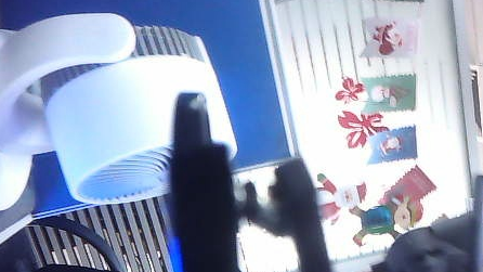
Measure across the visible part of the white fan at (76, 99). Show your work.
Real size ≈ 19.9 cm
Edge pixels: (71, 16), (84, 202)
Apparent size = √((84 - 71)² + (202 - 16)²) = 186 px
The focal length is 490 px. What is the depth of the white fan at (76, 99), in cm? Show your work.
Distance = focal length · real size / apparent size = 490 · 19.9 / 186 = 52.4 cm
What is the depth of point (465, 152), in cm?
217.7
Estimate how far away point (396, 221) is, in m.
2.19
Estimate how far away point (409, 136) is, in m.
2.13
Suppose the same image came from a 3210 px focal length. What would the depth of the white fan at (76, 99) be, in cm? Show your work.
Distance = focal length · real size / apparent size = 3210 · 19.9 / 186 = 343.4 cm
